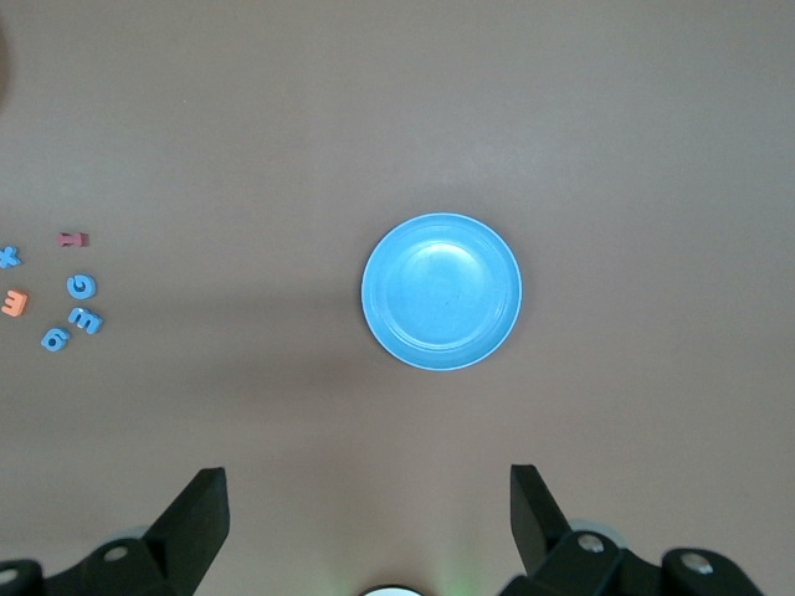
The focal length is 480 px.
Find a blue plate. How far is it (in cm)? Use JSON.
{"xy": [442, 279], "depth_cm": 61.2}
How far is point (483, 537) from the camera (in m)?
0.678
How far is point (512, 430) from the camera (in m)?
0.649
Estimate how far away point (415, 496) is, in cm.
66.7
